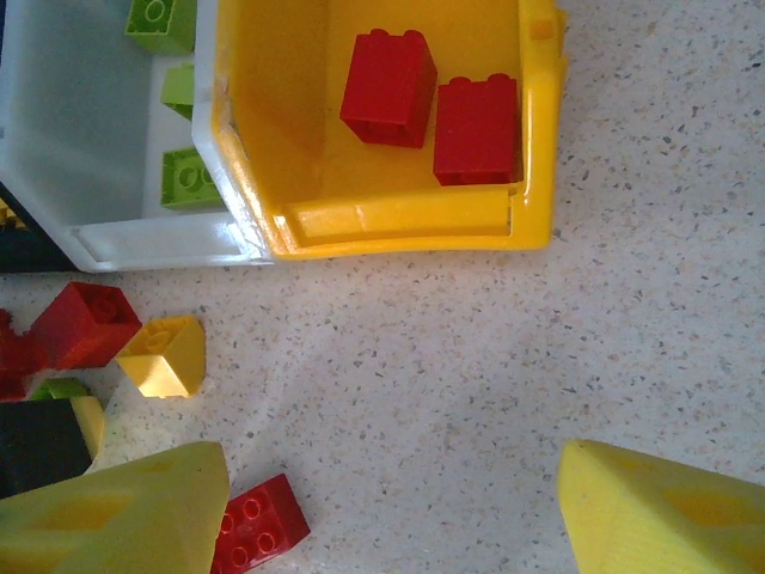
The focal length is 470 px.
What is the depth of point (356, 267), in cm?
23.5
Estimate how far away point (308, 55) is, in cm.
22.8
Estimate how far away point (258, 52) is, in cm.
18.7
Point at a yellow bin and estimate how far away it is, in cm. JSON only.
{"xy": [367, 200], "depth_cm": 18.8}
